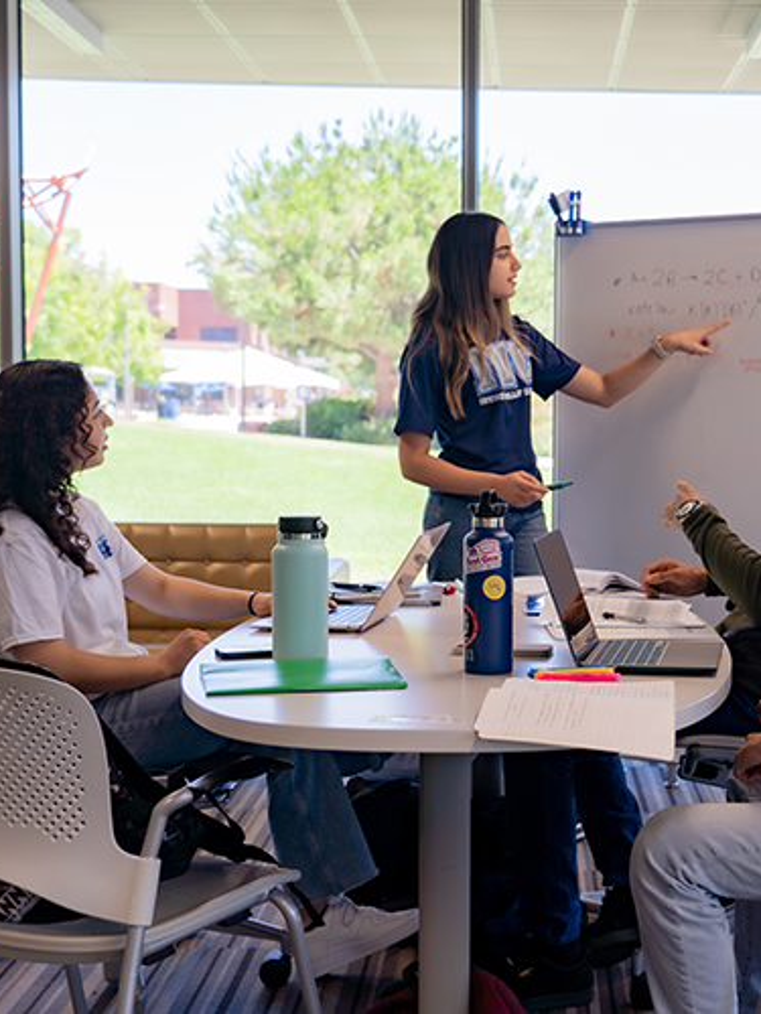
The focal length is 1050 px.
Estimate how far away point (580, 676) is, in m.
1.524
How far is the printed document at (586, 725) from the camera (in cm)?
131.5
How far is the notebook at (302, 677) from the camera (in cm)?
153.7
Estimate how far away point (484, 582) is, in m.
1.547
